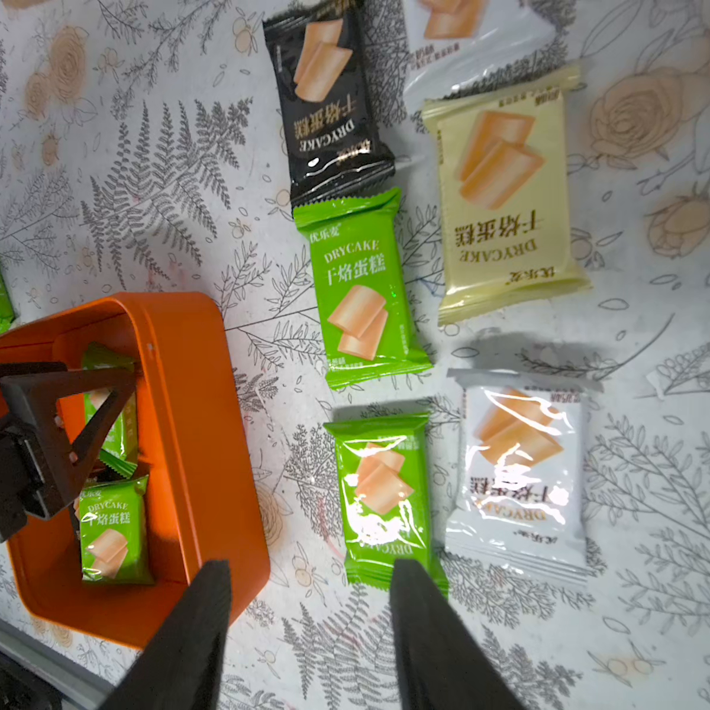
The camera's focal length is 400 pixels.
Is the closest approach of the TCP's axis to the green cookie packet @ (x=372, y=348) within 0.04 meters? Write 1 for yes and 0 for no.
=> 1
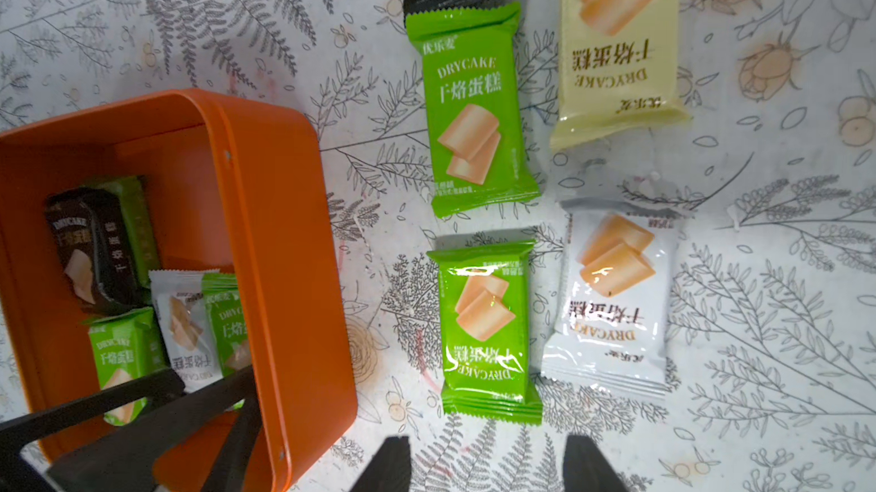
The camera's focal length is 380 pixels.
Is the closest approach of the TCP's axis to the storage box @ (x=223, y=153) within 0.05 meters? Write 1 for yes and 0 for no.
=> 0
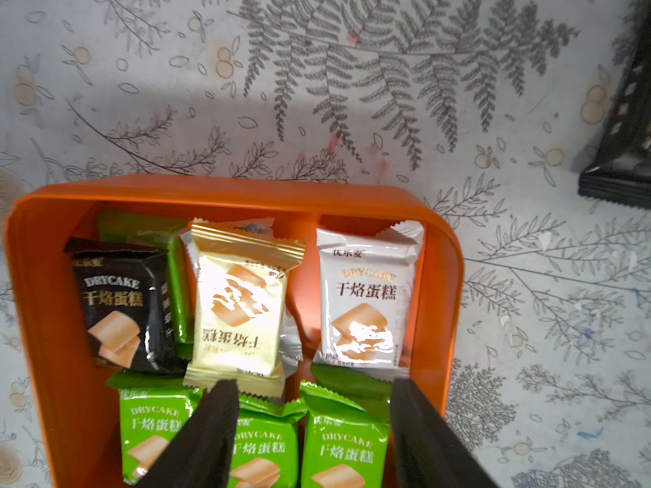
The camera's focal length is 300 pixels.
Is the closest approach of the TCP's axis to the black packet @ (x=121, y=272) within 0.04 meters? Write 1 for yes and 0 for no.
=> 0
